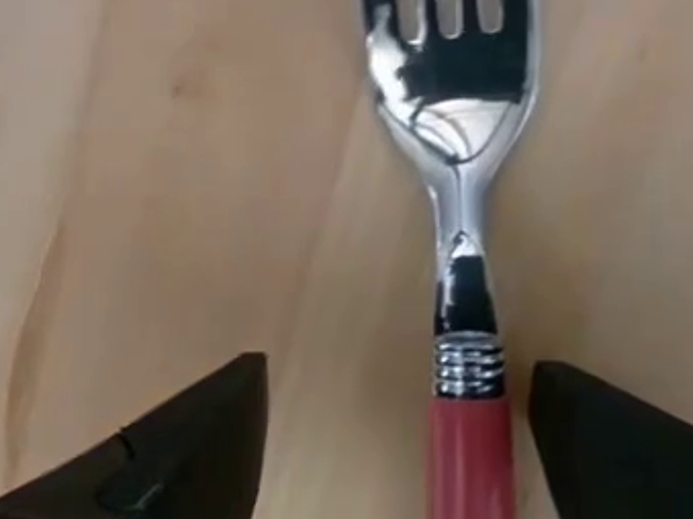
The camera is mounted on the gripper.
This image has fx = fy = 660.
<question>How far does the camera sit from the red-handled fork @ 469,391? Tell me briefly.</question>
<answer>10 cm or so.</answer>
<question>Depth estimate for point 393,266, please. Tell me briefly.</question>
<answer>10 cm from the camera.</answer>
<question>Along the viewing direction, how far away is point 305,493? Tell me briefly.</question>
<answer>11 cm, roughly.</answer>
